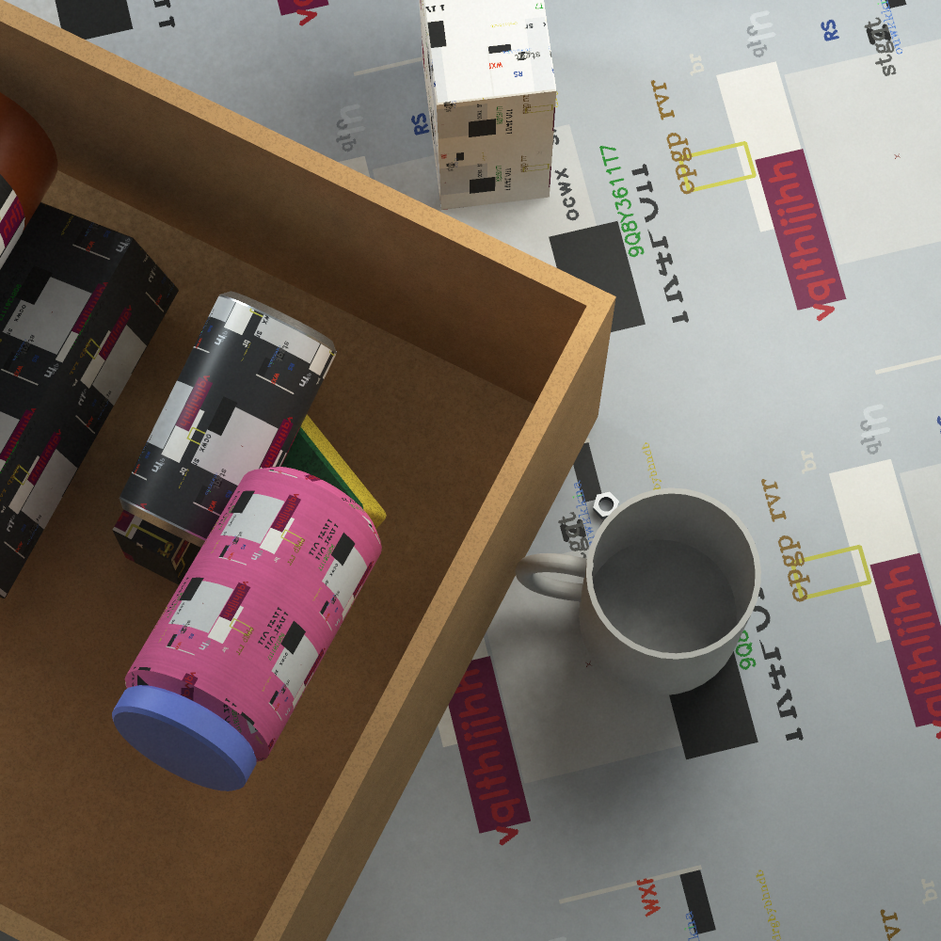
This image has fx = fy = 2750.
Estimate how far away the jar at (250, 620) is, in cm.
130.8
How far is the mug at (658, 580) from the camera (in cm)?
151.6
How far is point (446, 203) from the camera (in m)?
1.562
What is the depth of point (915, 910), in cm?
147.3
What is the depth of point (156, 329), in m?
1.500
